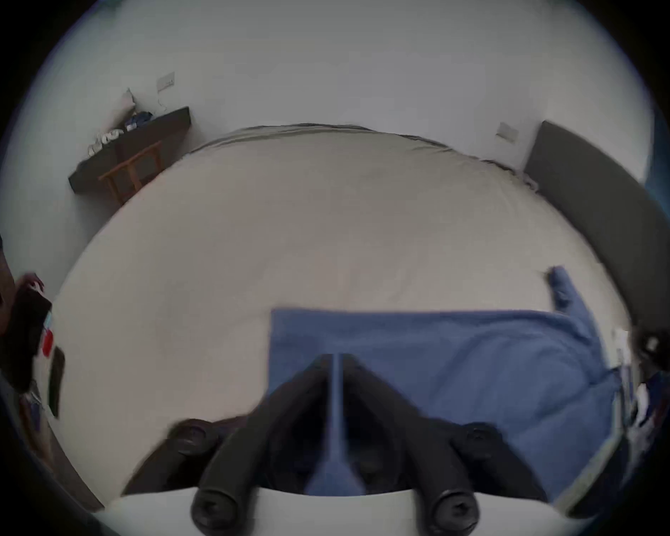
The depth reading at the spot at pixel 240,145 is 21 inches.
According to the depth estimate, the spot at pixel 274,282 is 9 inches from the camera.
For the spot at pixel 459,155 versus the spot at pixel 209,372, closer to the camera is the spot at pixel 209,372.
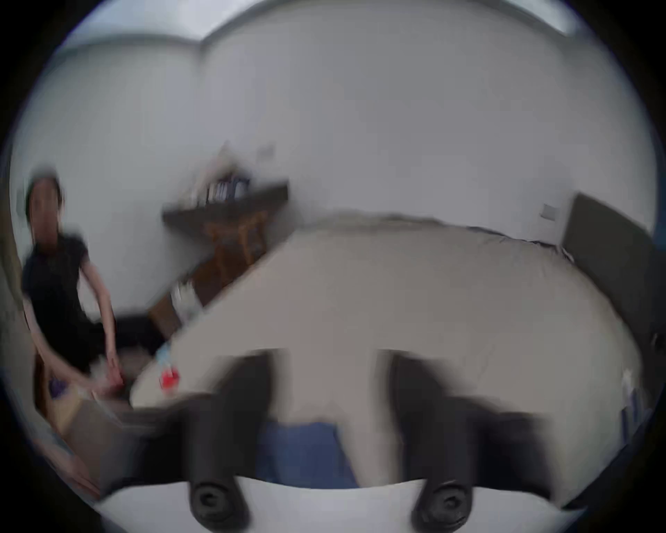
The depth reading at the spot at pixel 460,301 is 22 inches.
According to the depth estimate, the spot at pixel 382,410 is 12 inches from the camera.
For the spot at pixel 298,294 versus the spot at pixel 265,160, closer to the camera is the spot at pixel 298,294.
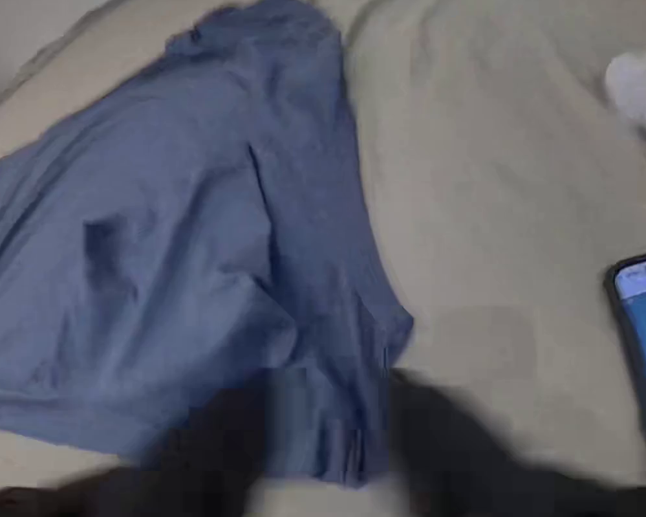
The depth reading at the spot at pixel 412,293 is 8 inches.
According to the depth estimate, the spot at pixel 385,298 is 8 inches from the camera.
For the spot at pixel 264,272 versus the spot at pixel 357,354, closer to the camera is the spot at pixel 357,354.
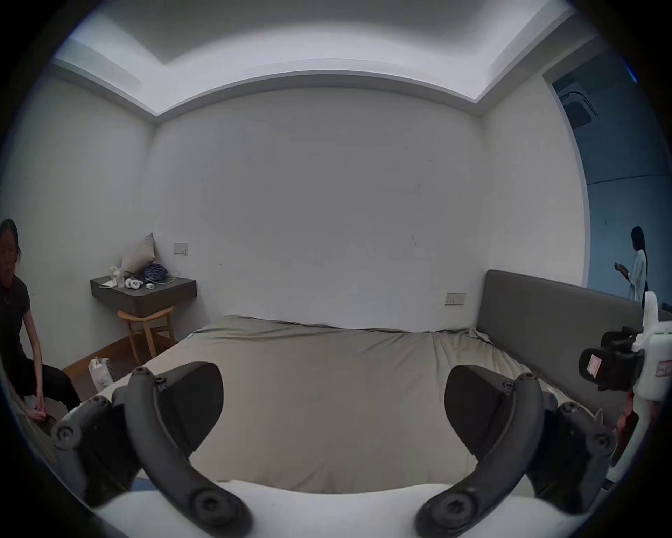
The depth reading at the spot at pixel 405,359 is 38 inches.
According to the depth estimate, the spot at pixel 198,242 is 53 inches from the camera.
